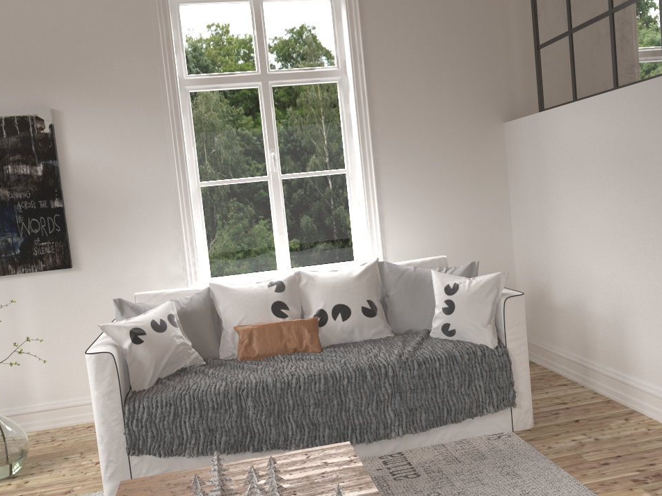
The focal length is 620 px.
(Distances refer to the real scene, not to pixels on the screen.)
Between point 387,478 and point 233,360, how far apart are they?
0.90 m

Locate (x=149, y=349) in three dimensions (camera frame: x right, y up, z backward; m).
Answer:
(-0.79, -0.44, -2.68)

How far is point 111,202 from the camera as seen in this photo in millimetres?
3565

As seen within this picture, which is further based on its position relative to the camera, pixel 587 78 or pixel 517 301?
pixel 587 78

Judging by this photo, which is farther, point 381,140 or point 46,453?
point 381,140

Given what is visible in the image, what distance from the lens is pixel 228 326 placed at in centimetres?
302

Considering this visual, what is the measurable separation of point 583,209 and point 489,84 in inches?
45.4

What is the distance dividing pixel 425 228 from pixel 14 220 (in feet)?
7.94

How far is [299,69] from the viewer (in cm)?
391

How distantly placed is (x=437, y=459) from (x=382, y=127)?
2.05m

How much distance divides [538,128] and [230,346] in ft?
7.04

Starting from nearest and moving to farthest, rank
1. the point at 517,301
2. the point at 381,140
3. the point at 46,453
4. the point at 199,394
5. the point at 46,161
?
the point at 199,394 < the point at 517,301 < the point at 46,453 < the point at 46,161 < the point at 381,140

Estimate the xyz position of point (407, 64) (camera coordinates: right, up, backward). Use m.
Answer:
(0.48, 1.15, -3.84)

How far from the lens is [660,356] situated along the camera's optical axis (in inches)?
110

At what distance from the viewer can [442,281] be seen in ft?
9.82

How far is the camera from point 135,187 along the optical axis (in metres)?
3.59

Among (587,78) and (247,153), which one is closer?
(587,78)

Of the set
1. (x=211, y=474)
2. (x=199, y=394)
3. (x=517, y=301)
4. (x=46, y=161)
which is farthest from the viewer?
(x=46, y=161)

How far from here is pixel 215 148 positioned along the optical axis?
386 centimetres

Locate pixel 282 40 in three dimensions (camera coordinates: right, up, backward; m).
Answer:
(-0.31, 1.31, -3.89)

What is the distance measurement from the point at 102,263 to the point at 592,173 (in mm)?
2730

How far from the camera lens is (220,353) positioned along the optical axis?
9.84 feet

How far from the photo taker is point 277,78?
12.7ft
